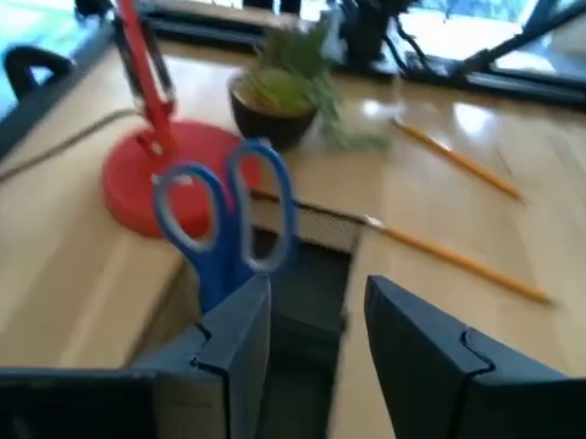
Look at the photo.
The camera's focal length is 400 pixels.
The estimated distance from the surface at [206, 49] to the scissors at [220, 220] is 0.453 metres.
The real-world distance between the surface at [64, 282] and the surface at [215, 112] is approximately 0.262 metres.
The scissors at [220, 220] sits 0.206 metres from the camera.
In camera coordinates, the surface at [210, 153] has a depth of 0.384 metres.
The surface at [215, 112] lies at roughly 0.472 metres from the camera.
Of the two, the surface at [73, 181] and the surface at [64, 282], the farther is the surface at [73, 181].
